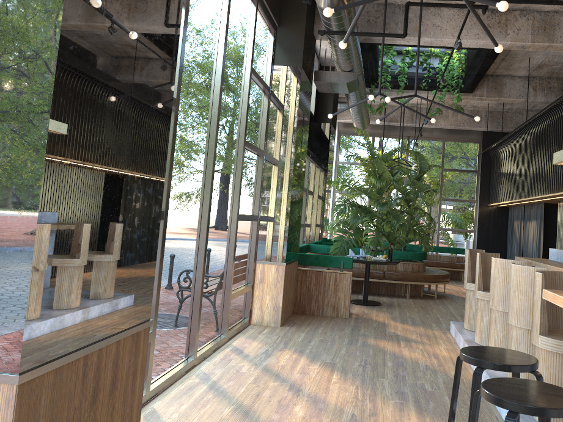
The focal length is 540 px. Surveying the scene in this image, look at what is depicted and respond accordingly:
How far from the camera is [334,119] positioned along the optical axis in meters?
11.2

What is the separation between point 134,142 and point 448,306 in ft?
26.0

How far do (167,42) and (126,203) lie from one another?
87cm

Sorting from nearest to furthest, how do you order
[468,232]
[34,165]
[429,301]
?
[34,165], [429,301], [468,232]

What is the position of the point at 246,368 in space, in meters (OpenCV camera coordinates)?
(-0.30, 1.38, 4.95)

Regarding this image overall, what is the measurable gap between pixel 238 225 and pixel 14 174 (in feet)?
13.9

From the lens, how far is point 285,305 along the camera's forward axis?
7087mm

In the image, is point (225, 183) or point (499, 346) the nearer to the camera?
point (499, 346)

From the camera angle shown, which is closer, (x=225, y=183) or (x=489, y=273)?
(x=225, y=183)

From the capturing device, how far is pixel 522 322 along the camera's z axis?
4.11 meters

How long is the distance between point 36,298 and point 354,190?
393 inches

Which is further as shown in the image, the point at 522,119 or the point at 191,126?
the point at 522,119

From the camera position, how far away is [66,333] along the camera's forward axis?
86.9 inches

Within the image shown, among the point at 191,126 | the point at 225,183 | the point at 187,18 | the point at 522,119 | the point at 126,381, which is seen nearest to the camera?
the point at 126,381

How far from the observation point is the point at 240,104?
19.2 feet

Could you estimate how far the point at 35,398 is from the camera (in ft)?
6.73

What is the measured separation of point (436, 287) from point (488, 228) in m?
4.67

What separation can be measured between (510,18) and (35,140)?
689 centimetres

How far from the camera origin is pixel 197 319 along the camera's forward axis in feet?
16.2

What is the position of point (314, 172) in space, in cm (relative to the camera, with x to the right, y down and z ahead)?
(66, -77, 1081)

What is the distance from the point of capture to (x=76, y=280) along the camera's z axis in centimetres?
224

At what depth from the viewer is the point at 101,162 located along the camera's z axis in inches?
91.3

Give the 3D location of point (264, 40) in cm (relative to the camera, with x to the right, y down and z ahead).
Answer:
(-21, -211, 665)
